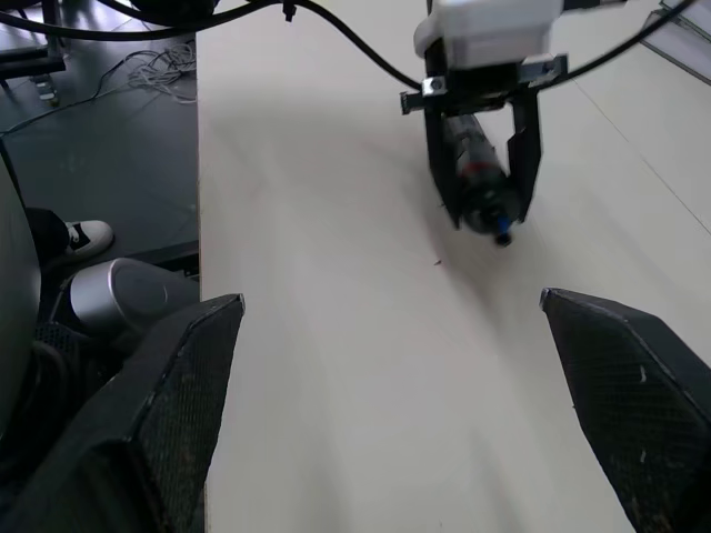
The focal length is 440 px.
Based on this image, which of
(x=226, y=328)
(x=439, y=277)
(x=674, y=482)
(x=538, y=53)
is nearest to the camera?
(x=674, y=482)

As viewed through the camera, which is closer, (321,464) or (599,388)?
(599,388)

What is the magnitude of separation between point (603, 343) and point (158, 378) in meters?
0.075

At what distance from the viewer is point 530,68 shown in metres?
0.221

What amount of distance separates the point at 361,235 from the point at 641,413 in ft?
0.864

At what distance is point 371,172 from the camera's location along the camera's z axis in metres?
0.361

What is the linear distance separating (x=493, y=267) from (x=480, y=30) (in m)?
0.176

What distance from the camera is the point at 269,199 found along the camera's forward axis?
34.4 centimetres

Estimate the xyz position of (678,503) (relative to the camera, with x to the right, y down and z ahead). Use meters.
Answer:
(0.046, 0.033, 0.061)

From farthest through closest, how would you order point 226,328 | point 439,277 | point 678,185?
1. point 678,185
2. point 439,277
3. point 226,328

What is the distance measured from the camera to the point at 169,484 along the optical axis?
0.206 feet

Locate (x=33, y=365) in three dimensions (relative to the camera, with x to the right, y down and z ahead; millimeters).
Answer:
(-207, 64, 282)

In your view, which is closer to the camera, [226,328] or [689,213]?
[226,328]

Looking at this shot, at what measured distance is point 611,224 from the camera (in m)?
0.343

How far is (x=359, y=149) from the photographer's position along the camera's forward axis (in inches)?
14.80

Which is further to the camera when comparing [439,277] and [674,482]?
[439,277]

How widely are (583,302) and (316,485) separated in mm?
185

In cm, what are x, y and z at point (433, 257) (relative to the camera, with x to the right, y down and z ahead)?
(6.0, -0.7, 31.5)

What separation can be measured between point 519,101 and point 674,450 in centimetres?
21.8

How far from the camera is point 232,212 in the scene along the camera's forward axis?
0.336 meters

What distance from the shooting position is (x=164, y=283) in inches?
17.93

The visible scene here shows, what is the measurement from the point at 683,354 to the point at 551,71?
20.1 cm

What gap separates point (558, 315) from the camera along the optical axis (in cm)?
9.7
